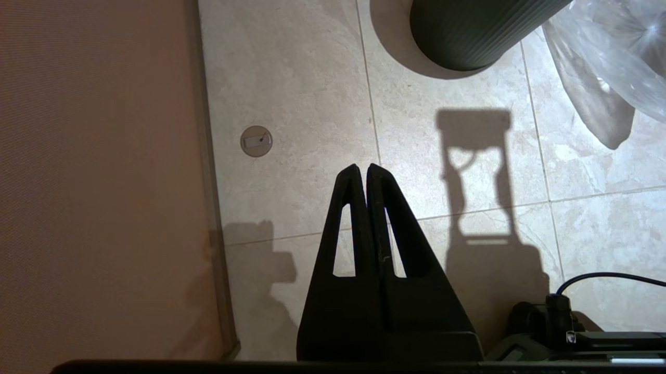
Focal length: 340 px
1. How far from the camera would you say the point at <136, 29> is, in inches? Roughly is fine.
about 16 in
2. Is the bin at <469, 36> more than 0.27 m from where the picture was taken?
yes
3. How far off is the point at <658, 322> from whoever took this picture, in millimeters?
about 614 mm
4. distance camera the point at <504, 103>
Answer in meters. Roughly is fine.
about 0.64 m
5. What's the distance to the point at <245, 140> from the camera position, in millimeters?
about 631 mm
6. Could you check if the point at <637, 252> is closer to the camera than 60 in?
yes
